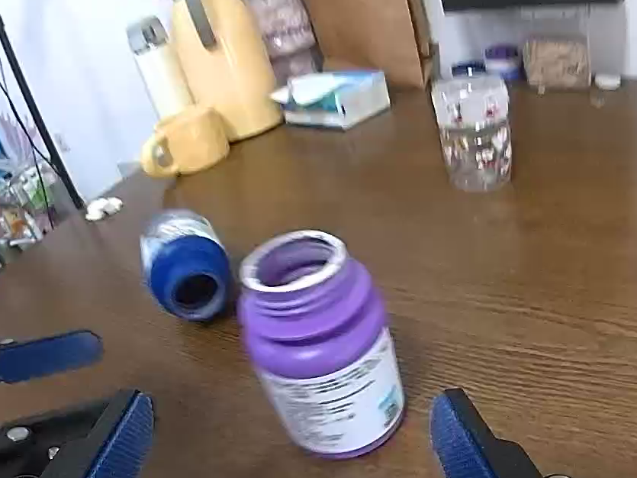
(1) how far is it the yellow mug located at 190,140 to the tissue box located at 342,99
(Unit: mm) Just the number.
Solution: 219
(2) gripper aperture needed for the purple cup, in mm? Just the number.
Solution: 58
(3) The white label located at 346,409 — depth, in mm? Just the number.
Solution: 192
(4) How far does the tissue box located at 342,99 lie from the point of view of this shot, in mm? Just the number.
Solution: 597
